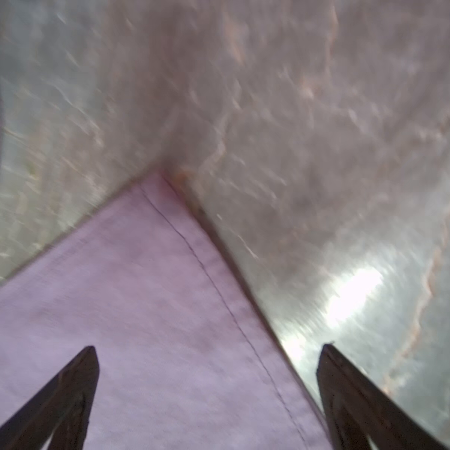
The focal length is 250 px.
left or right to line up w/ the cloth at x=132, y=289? left
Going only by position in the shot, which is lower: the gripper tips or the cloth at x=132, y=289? the gripper tips
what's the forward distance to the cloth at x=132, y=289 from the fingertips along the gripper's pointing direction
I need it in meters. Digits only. 0.062
